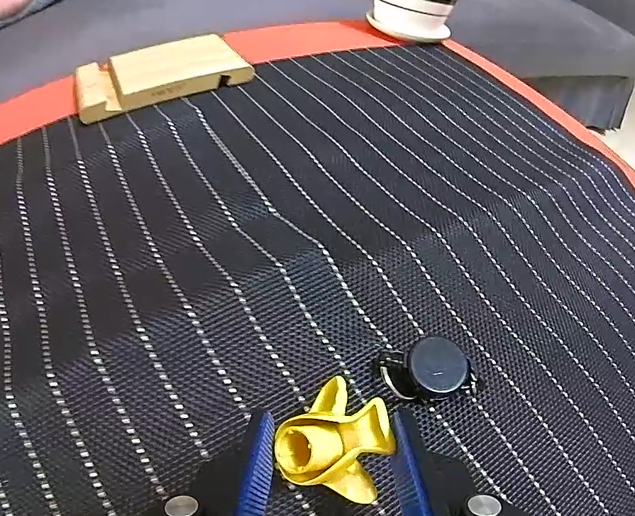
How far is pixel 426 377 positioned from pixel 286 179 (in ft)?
0.439

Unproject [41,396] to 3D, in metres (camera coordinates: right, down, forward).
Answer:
(-0.103, 0.047, 0.132)

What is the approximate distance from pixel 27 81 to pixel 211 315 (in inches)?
17.28

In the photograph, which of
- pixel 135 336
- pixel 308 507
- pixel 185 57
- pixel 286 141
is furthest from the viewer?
pixel 185 57

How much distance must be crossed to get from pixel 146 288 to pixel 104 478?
0.260ft

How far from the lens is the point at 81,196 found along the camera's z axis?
21.4 cm

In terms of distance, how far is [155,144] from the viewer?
24.7 centimetres

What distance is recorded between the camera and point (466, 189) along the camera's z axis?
24.5cm

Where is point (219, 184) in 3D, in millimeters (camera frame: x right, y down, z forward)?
(-52, -39, 226)

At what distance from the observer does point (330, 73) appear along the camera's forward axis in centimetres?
32.9

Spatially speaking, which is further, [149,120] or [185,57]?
[185,57]

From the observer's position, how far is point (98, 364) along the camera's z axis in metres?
0.144

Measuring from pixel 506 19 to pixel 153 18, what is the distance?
0.691m

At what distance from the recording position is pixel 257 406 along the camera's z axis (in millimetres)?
146

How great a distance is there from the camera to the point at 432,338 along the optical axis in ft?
0.524

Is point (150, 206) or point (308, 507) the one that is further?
point (150, 206)

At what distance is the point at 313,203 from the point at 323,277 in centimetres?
5.9

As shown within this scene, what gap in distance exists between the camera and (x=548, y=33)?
849 millimetres

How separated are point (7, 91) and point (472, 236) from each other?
49.6 cm

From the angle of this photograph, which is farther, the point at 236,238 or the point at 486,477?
the point at 236,238

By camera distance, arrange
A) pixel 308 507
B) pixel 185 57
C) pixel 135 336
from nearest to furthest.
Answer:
1. pixel 308 507
2. pixel 135 336
3. pixel 185 57

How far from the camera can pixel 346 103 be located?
29.7 centimetres

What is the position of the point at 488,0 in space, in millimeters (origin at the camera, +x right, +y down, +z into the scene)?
(350, -563, 762)
